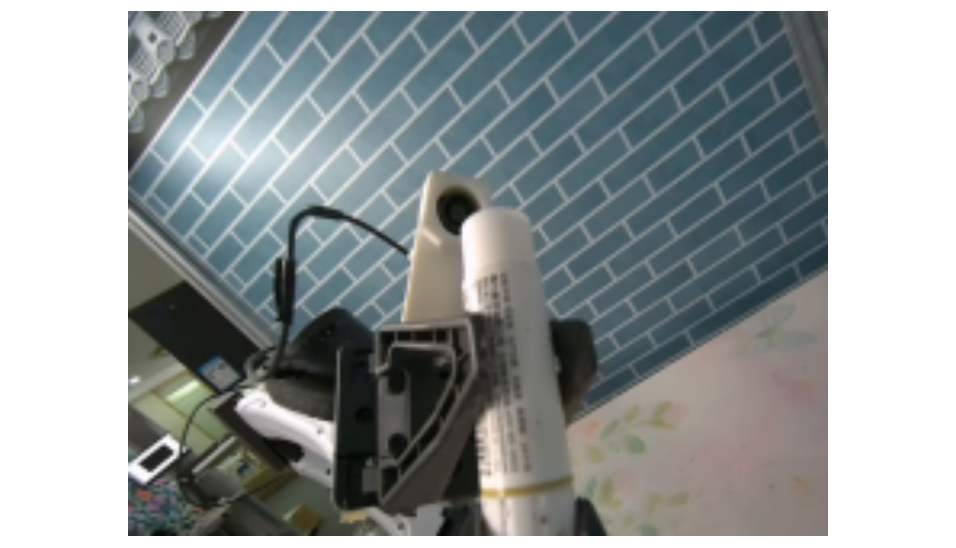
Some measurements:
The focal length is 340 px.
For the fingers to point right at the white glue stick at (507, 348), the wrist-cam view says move up.
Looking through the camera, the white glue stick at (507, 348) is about 3.6 inches away.
